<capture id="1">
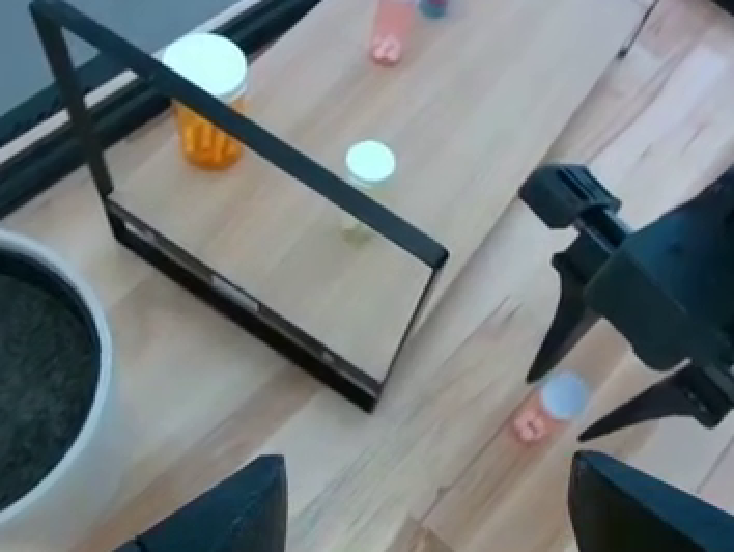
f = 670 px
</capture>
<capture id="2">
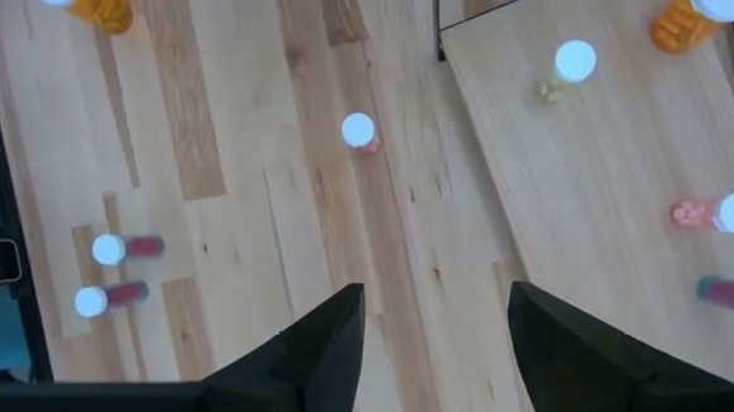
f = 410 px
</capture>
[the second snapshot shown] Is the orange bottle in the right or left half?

right

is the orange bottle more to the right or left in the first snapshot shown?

left

